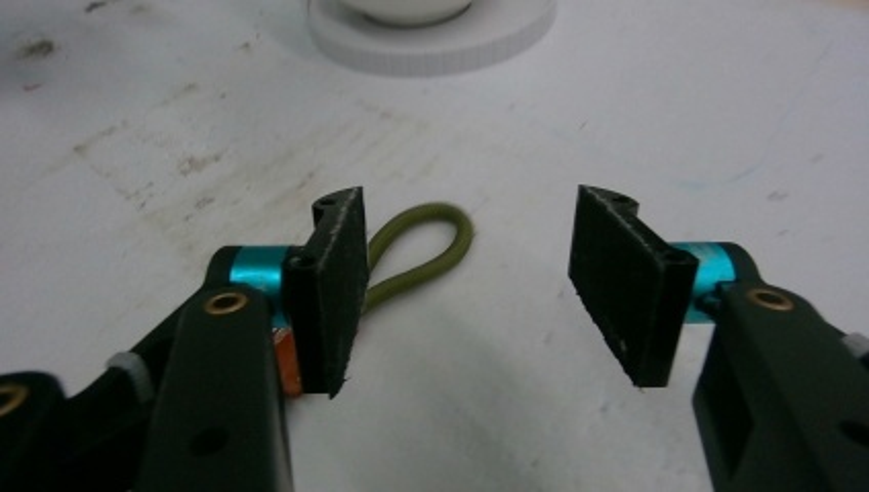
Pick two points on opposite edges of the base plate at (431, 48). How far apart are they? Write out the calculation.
Real span ≈ 13.9 cm
Edges: (314, 37), (540, 37)
Span in the image = 540 - 314 = 226 px
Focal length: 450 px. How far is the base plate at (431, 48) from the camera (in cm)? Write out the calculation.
Distance from the camera = focal length * real span / span in the image = 450 * 13.9 / 226 = 27.7 cm
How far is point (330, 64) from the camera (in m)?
0.274
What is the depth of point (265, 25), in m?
0.312
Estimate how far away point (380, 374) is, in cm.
15.1
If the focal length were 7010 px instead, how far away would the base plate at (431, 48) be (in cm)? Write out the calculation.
Distance from the camera = focal length * real span / span in the image = 7010 * 13.9 / 226 = 431.1 cm
